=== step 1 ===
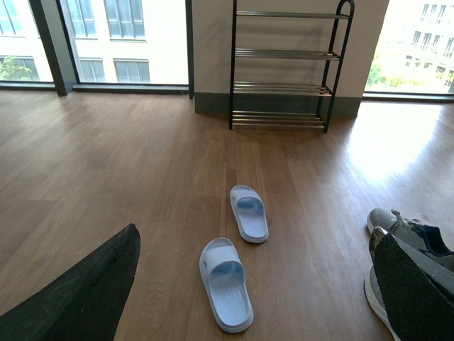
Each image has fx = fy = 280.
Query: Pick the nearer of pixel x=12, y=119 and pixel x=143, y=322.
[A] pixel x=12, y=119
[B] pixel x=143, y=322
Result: B
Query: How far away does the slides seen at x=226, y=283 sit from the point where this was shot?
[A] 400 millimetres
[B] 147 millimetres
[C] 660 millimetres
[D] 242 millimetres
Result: C
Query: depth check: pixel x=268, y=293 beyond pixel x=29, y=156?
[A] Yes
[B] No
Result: B
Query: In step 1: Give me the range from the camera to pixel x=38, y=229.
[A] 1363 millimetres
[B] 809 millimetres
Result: B
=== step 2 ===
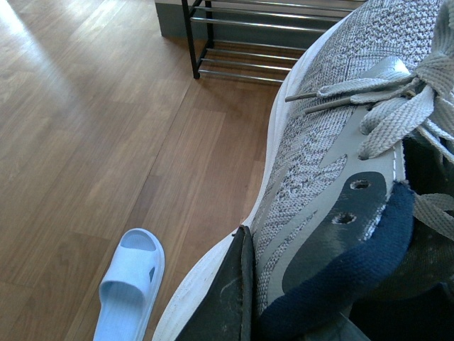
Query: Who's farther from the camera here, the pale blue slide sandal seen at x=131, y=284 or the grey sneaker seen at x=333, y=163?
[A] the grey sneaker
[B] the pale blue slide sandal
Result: B
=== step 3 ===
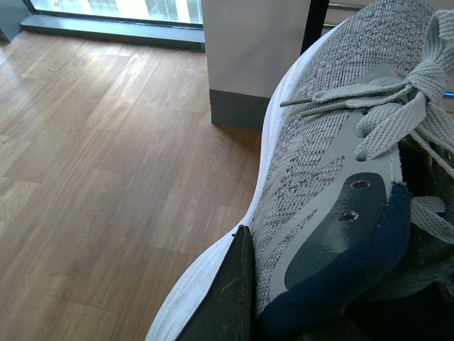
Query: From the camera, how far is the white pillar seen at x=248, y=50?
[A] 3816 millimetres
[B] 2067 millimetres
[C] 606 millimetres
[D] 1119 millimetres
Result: C
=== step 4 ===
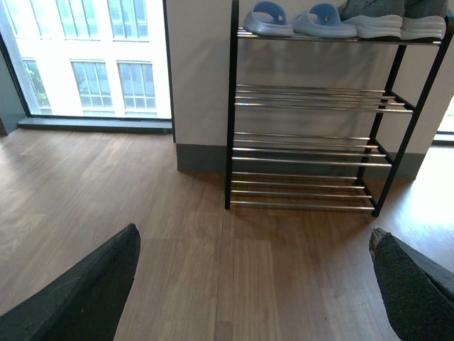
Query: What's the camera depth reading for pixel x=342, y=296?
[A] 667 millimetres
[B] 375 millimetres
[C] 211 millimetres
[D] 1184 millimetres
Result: A
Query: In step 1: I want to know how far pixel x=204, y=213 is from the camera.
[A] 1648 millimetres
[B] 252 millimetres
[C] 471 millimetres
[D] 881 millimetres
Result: D
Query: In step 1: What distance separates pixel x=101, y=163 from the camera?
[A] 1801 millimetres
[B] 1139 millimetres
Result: B
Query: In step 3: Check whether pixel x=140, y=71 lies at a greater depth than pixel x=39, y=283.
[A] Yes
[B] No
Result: A
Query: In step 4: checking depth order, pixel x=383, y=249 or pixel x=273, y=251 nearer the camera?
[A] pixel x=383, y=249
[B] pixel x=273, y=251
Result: A
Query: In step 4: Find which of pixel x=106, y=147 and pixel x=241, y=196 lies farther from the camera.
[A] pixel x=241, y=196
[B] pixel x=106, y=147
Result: B
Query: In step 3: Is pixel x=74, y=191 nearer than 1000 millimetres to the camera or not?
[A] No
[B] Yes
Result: B
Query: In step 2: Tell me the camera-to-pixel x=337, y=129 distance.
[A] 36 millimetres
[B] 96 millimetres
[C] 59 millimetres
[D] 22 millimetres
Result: B
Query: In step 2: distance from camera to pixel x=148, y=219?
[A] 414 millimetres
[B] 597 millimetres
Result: B
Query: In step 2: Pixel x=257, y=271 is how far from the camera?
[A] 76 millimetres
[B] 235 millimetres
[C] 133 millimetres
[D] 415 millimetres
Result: A
